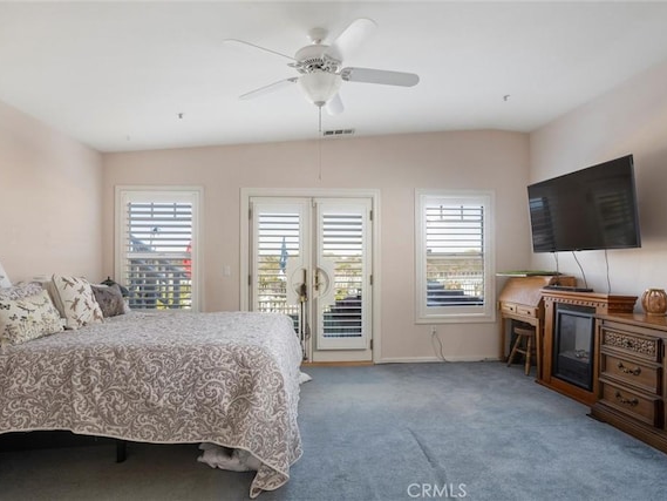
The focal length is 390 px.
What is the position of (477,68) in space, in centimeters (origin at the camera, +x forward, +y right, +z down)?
(304, 113, -143)

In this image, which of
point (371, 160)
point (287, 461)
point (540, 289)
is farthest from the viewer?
point (371, 160)

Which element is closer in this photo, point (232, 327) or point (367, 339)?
point (232, 327)

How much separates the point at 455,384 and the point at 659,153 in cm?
259

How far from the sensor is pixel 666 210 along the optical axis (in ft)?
9.82

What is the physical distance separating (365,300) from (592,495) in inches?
111

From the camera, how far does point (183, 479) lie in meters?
2.14

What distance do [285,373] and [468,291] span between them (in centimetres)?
306

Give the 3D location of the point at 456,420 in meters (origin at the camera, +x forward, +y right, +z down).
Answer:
(2.91, 0.93, 1.28)

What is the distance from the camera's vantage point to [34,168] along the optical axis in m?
3.32

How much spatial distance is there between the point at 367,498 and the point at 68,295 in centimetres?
255

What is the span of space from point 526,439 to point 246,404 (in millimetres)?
1909

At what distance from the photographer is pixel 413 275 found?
4.60m

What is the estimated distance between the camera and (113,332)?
101 inches

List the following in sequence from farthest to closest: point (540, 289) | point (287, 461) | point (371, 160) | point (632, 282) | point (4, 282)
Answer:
point (371, 160), point (540, 289), point (632, 282), point (4, 282), point (287, 461)

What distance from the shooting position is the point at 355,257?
4563 mm

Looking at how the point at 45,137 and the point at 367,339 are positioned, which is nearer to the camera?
the point at 45,137

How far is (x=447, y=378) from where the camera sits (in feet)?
13.0

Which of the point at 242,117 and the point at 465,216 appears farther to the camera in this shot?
the point at 465,216

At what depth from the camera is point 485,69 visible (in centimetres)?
306

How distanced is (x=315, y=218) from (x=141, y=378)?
2790mm

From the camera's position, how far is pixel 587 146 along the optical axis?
380 centimetres

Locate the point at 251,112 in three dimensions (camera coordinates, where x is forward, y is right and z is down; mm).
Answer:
(3597, -766, -1291)
